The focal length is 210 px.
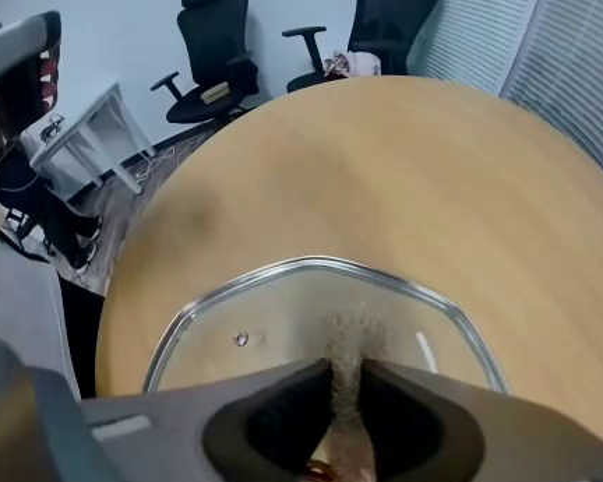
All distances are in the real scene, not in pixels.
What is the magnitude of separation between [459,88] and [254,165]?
481 millimetres

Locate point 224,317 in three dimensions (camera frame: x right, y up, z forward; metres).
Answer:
(-0.066, -0.062, 0.169)

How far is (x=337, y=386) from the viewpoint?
0.092 metres

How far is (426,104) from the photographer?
0.299 metres

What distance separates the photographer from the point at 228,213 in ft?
0.752

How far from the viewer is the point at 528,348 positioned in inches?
3.98

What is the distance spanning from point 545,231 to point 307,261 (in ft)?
0.925

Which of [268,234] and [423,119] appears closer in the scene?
[268,234]

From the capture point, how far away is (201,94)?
1.140 metres

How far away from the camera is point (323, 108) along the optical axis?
1.036 ft

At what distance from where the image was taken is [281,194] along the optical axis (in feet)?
0.751

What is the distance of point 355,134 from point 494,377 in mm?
313

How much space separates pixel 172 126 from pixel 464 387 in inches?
92.67

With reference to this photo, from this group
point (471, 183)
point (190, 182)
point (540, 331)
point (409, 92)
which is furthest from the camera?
point (409, 92)

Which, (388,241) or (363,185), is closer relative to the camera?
(388,241)

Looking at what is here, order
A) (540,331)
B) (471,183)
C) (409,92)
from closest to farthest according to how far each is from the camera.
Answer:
(540,331), (471,183), (409,92)

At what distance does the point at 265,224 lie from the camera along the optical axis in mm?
212

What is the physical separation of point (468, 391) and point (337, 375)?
0.204 feet

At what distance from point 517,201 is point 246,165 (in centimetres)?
34.5

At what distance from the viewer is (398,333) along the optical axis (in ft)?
0.447

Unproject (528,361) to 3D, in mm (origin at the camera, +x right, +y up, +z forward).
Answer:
(187, -103, 96)

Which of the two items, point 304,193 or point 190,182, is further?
point 190,182

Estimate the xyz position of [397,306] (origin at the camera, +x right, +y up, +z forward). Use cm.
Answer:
(7.2, -5.1, 14.6)
